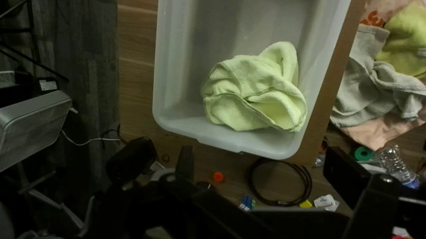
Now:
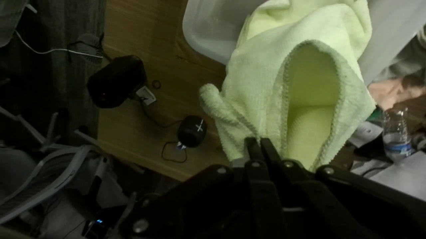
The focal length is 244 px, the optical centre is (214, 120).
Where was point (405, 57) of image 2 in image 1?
[375, 98]
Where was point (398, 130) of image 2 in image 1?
[398, 168]
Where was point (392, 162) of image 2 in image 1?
hidden
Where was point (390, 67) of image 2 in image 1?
[365, 109]
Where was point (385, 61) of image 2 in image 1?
[307, 114]
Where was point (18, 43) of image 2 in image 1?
[63, 140]
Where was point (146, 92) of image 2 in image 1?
[158, 166]
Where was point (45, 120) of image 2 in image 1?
[84, 205]
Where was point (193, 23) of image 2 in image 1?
[161, 110]
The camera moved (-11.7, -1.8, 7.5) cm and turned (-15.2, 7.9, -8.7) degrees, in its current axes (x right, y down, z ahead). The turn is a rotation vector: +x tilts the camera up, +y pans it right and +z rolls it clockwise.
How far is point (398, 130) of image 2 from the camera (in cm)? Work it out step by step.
Match in image 1: (398, 168)
Lens distortion: small
Without the rotation = (398, 168) rotated by (15.2, -7.9, 8.7) degrees = (342, 123)
Parallax in x = 342 - 398 = -56 px
Pixels from centre = 342 - 214 = 128 px
Depth = (focal length · move right - pixels from centre · move ahead) / parallax = (244 · (-11.7) - 128 · 7.5) / (-56) = (-2854.8 - 960) / (-56) = -3814.8 / (-56) = 68.1 cm
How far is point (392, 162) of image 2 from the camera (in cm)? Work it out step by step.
Match in image 1: hidden, so can't triangulate
Estimated depth ≈ 79.0 cm
